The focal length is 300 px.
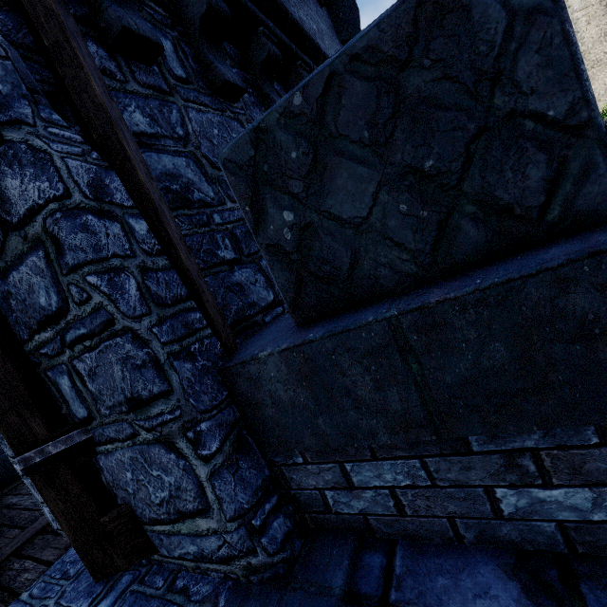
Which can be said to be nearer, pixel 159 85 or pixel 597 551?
pixel 597 551

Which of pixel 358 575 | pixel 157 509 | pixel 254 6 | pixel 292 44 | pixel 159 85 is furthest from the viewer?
pixel 292 44

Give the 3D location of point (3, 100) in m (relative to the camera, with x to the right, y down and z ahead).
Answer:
(-1.25, -0.85, 1.26)

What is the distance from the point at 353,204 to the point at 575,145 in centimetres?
74

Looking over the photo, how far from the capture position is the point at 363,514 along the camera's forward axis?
1.46 meters

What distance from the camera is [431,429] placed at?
1.17 meters

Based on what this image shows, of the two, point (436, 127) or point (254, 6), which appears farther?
point (254, 6)

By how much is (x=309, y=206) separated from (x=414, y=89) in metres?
0.58

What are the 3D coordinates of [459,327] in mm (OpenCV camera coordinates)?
(522, 81, 1015)

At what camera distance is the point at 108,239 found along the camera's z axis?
4.33 feet

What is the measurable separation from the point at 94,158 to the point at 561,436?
7.11 ft

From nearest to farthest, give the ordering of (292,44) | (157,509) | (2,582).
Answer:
(157,509), (2,582), (292,44)

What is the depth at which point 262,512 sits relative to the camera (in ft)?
5.00

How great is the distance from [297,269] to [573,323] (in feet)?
3.47

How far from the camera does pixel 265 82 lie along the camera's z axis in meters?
3.62

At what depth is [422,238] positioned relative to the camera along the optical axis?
1.23 meters

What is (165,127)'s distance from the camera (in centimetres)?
214

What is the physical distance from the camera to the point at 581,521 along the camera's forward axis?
105 centimetres

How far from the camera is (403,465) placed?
1284 millimetres

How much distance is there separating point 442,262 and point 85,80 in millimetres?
1911

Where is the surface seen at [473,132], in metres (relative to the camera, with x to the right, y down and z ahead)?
(0.60, -0.60, 1.06)

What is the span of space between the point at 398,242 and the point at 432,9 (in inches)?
30.2

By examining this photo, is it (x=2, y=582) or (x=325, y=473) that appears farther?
(x=2, y=582)
